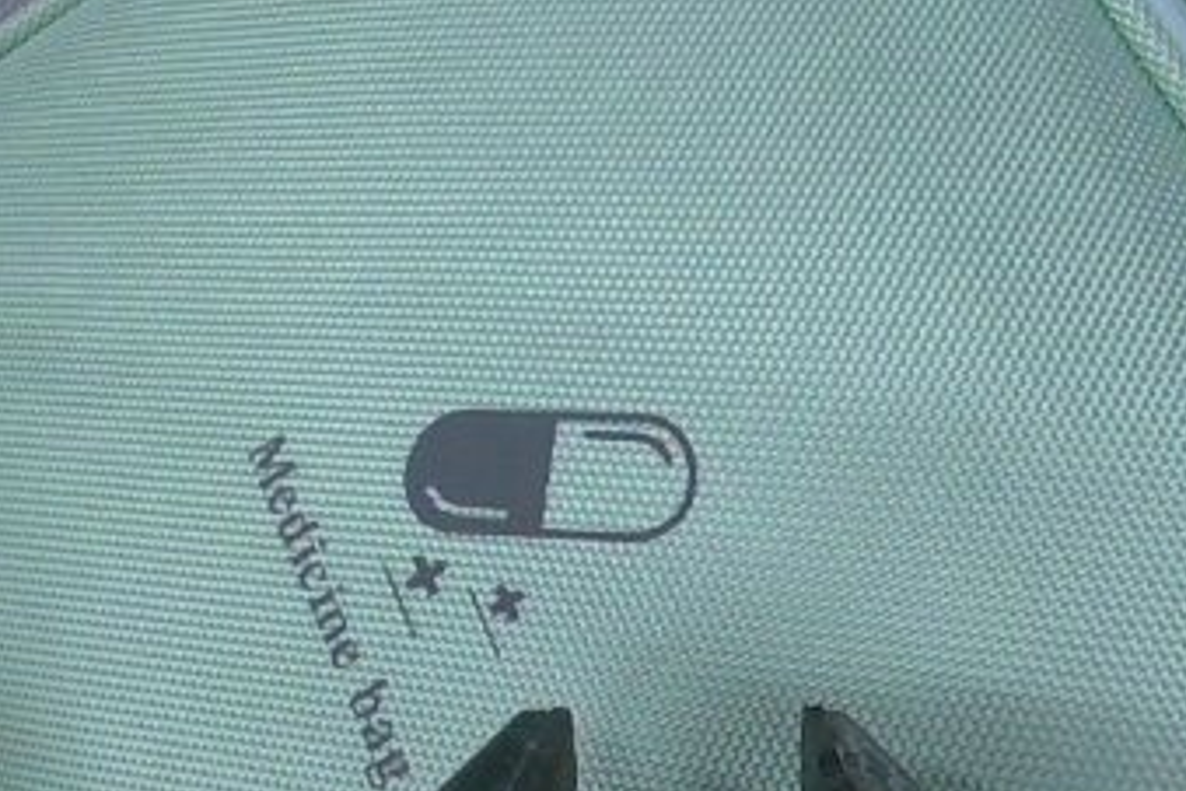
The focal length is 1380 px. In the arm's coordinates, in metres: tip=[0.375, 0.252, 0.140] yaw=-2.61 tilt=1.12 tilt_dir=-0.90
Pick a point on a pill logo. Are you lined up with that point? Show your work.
Pill logo: pixel (491, 474)
Going straight down, the gripper lands at: (729, 758)
Gap right in the image ≈ -0.031 m
Gap up in the image ≈ 0.038 m
Image right, in the arm's axes = (cos(yaw), sin(yaw)) = (cos(-2.61), sin(-2.61)) = (-0.862, -0.507)
Image up, in the arm's axes = (-sin(yaw), cos(yaw)) = (0.507, -0.862)
Move = gap right × image right + gap up × image up = -0.031 × (-0.862, -0.507) + 0.038 × (0.507, -0.862) = (0.046, -0.017) m
Goal = tip + move = (0.375, 0.252) + (0.046, -0.017) = (0.421, 0.235) m
Length of the move = √(0.046² + (-0.017)²) = 0.049 m
Lined up (within 0.02 m)? 0.049 ≥ 0.02, so no
